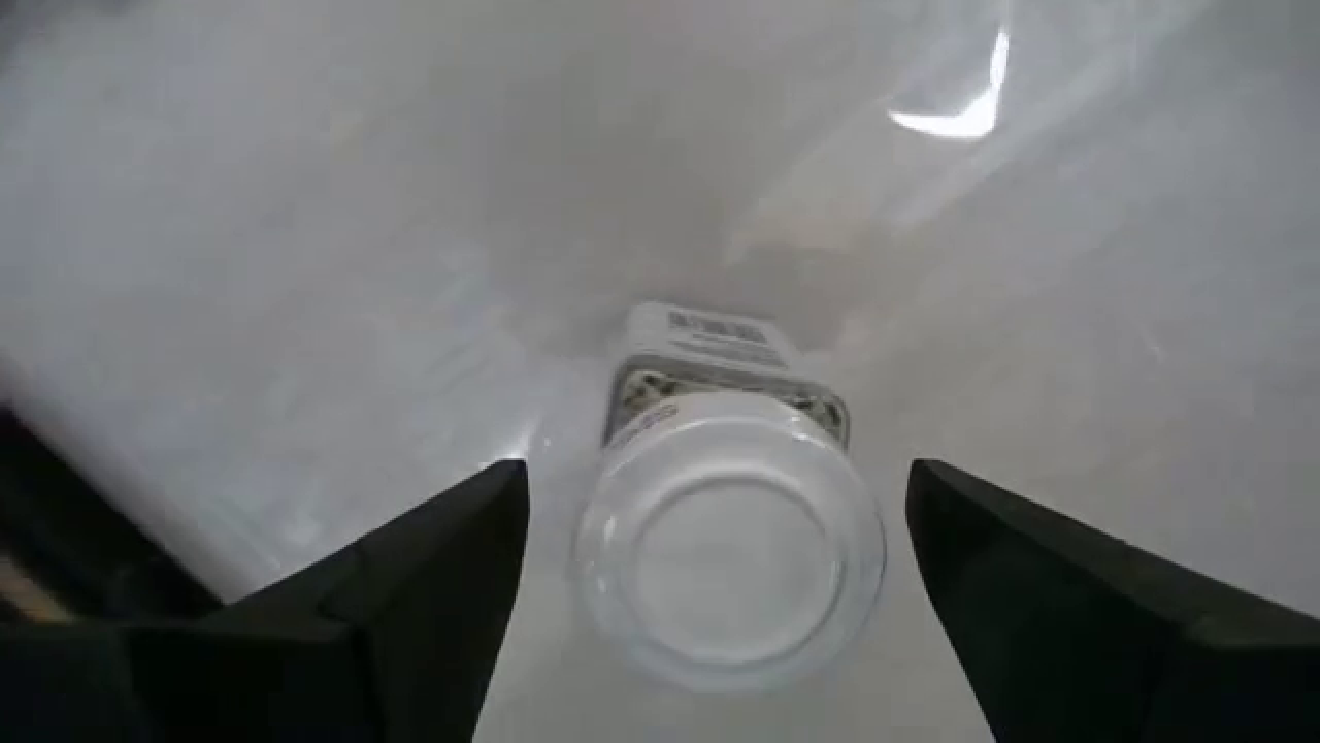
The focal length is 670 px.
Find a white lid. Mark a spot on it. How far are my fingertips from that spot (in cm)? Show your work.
Where the fingertips would meet: pixel (726, 494), depth ≈ 11.0 cm
White lid: pixel (731, 537), depth ≈ 9.4 cm
Forward = object depth − fingertip depth = 9.4 − 11.0 = -1.6 cm
Right of the fingertips ≈ -0.1 cm
Down from the fingertips ≈ 0.3 cm
Straight-line distance = √(forward² + right² + down²) = √((-1.6)² + (-0.1)² + 0.3²) = 1.6 cm
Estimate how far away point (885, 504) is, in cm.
21.2
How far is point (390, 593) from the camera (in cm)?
6.2
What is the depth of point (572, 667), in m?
0.228
